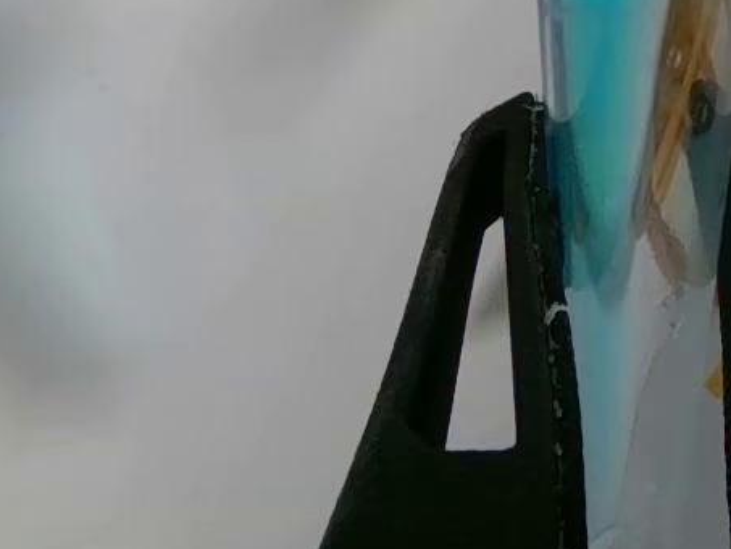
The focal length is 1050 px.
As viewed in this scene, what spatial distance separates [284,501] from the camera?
400 millimetres

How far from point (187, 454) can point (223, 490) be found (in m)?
0.036

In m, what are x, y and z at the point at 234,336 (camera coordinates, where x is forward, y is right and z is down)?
(0.299, -0.034, 0.016)

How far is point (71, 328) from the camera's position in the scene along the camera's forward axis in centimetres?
25.5

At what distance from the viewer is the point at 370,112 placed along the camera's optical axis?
263mm

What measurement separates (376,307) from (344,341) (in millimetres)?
15

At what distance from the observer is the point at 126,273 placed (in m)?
0.252

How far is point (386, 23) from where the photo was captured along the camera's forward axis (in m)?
0.242

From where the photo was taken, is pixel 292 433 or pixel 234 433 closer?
pixel 234 433

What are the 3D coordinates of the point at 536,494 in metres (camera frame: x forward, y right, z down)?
(0.088, 0.014, 0.018)

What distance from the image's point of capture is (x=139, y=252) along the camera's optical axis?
250 mm

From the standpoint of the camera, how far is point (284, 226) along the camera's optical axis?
27.6 cm

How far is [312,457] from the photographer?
386 mm

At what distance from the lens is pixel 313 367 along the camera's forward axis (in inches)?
13.39

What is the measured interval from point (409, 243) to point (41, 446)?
0.112 meters

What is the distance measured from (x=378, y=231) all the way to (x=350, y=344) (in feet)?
0.167

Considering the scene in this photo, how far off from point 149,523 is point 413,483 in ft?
0.892

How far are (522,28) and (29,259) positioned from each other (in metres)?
0.133

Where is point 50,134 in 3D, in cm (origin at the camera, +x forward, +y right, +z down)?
(21.0, -5.8, -2.7)
